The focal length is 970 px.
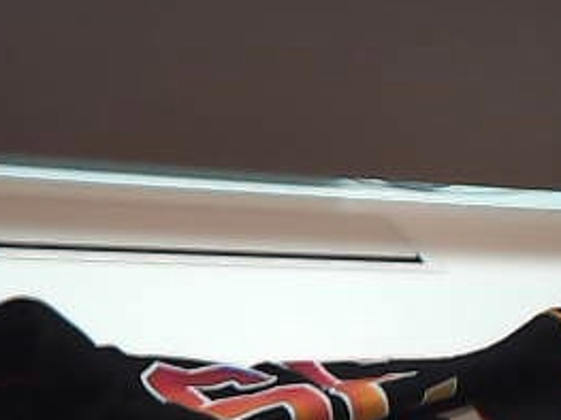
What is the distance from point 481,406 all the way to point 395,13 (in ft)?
1.211

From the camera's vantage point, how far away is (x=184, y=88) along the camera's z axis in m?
0.759

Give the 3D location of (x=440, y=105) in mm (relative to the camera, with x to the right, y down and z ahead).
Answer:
(135, -88, 828)

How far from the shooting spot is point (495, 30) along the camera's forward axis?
811 millimetres

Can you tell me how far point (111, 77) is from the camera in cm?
73.9

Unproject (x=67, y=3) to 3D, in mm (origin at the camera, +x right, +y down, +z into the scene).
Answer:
(-151, -145, 707)

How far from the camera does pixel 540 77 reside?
0.843 meters

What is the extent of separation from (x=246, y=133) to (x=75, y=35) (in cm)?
15.3

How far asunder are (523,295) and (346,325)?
16.9cm

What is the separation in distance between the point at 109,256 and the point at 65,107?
0.147m

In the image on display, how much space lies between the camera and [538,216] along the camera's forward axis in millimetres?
894

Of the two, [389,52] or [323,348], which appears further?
[389,52]

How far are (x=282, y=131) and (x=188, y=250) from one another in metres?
0.161

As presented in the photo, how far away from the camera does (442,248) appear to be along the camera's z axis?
0.771 m

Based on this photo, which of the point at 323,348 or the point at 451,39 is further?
the point at 451,39

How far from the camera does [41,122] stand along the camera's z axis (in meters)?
0.740

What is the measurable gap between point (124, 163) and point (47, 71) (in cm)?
9.2

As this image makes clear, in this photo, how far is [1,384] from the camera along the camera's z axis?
40.6cm

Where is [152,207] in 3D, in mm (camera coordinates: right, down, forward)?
(-98, -1, 750)

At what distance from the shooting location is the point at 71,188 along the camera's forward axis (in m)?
0.756

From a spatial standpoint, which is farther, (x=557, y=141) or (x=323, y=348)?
(x=557, y=141)
